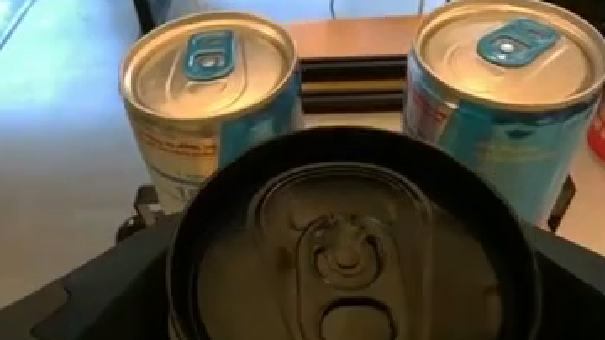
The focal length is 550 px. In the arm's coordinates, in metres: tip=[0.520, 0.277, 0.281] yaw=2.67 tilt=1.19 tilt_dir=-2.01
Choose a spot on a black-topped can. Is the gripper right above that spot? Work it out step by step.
Black-topped can: pixel (350, 280)
Spot straight below the gripper: (320, 241)
Offset right in the picture ≈ 0.004 m
Offset up in the picture ≈ -0.021 m
Picture right, in the arm's axes = (cos(yaw), sin(yaw)) = (cos(2.67), sin(2.67)) = (-0.891, 0.454)
Picture up, in the arm's axes = (-sin(yaw), cos(yaw)) = (-0.454, -0.891)
Move = offset right * picture right + offset up * picture up = 0.004 * (-0.891, 0.454) + (-0.021) * (-0.454, -0.891) = (0.006, 0.021) m
Target = tip + move = (0.520, 0.277) + (0.006, 0.021) = (0.526, 0.298) m
Distance to move = sqrt(0.006^2 + 0.021^2) = 0.022 m
Lined up (within 0.02 m)? 0.022 >= 0.02, so no
